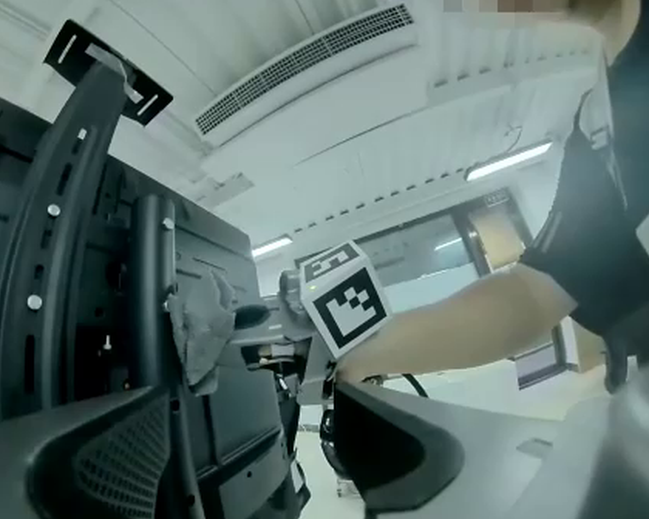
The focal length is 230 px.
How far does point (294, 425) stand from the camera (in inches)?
43.90

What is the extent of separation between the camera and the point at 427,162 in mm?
2861

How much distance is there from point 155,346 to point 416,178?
138.08 inches

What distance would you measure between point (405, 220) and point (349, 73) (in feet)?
8.793

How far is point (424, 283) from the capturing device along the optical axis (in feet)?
11.592

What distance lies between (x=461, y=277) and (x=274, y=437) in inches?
143.35

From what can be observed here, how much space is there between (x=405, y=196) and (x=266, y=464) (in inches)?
140.47

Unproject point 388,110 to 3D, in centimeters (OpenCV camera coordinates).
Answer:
(48.8, -102.4, 153.8)

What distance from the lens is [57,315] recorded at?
0.340 ft

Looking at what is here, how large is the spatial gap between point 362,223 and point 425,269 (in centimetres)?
117.3

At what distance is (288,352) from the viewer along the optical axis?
199mm

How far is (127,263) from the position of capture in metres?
0.182

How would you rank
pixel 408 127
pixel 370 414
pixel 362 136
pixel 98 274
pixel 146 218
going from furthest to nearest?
pixel 408 127 > pixel 362 136 > pixel 146 218 > pixel 98 274 > pixel 370 414

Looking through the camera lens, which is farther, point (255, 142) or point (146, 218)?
point (255, 142)

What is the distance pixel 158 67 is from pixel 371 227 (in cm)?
328.6

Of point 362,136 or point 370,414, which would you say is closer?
point 370,414

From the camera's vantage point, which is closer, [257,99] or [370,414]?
[370,414]

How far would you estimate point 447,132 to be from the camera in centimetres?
238.1

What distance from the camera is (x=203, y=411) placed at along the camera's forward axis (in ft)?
1.007

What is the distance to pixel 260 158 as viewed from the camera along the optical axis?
161.9 centimetres

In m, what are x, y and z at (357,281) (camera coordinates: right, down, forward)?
(0.027, 0.018, 0.192)

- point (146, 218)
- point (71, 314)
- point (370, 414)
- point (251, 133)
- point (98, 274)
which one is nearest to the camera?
point (370, 414)

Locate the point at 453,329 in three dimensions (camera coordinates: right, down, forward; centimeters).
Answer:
(13.1, 6.7, 22.7)
